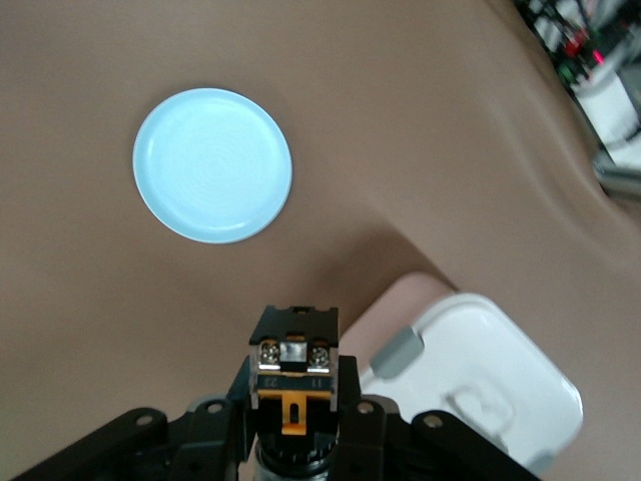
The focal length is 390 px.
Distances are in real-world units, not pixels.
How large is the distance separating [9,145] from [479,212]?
0.613m

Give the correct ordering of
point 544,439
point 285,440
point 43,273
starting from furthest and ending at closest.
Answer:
1. point 544,439
2. point 43,273
3. point 285,440

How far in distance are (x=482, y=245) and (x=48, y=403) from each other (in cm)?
67.8

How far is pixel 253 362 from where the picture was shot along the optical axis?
0.396 ft

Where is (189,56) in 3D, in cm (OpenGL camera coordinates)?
(-15.5, 21.7, -44.5)

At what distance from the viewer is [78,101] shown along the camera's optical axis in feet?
1.436

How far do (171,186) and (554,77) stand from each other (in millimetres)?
539

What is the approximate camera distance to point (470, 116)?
1.746 feet

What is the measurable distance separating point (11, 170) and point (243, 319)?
1.098 feet

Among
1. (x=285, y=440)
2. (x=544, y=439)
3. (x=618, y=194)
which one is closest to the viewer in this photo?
(x=285, y=440)

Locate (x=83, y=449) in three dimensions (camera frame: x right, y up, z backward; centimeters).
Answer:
(-6.0, -5.1, -9.6)

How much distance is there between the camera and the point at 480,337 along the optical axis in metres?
0.456

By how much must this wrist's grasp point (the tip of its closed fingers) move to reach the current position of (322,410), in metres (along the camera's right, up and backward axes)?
(0.010, 0.011, 0.044)

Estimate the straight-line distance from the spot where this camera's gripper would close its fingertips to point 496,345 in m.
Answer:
0.376

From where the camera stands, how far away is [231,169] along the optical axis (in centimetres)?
48.8

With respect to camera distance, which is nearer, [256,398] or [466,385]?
[256,398]

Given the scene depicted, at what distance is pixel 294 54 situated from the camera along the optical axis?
18.32 inches

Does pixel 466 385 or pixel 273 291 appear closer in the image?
pixel 466 385

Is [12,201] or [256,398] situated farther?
[12,201]

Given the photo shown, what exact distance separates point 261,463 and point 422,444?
5.5 cm

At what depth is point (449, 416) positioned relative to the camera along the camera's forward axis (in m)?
0.112

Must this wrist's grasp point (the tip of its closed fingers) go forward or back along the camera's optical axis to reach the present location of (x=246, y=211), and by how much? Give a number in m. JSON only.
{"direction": "forward", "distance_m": 0.342}

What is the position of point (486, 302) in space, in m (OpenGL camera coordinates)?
(0.187, -0.066, -0.446)

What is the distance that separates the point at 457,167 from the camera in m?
0.552

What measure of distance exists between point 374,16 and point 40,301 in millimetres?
555

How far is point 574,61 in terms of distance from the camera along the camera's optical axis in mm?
528

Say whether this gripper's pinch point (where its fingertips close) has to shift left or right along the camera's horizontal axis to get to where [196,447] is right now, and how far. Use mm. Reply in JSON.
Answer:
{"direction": "left", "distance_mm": 20}
